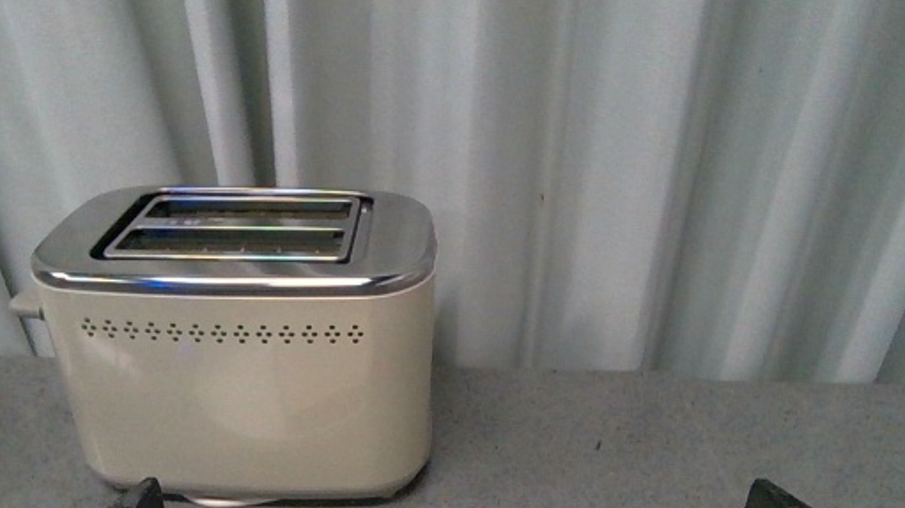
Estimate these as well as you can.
What's the distance to the toaster from the camera position? about 16.4 inches
how wide would u say the toaster is about 9.3 inches
